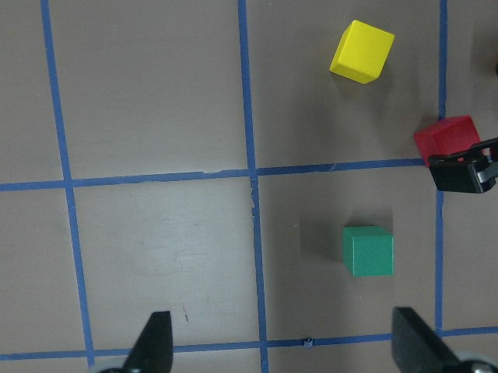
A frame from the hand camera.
how far left right up down to get on the red block located at [452, 135]
A: right: 0.214 m; up: 0.088 m B: left: 0.214 m; up: 0.088 m C: left: 0.214 m; down: 0.088 m D: right: 0.214 m; down: 0.088 m
Answer: A
If I'm looking through this camera, how far away is the red block located at [452, 135]?
A: 0.212 m B: 0.408 m C: 0.110 m D: 0.057 m
Answer: B
